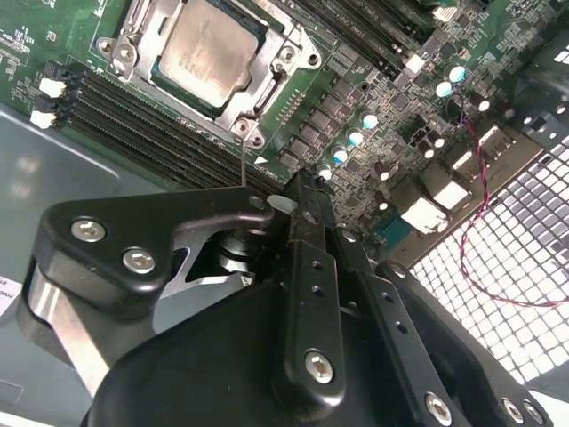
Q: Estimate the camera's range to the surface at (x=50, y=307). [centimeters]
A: Somewhere near 7.0 cm.
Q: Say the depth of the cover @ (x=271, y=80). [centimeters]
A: The depth is 18.7 cm.
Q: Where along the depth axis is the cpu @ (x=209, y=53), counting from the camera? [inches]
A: I'd estimate 7.0 in.
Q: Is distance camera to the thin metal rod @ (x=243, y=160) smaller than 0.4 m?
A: Yes.
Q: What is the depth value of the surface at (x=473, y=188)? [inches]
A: It's about 8.0 in away.
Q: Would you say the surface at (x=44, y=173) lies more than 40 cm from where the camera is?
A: No.
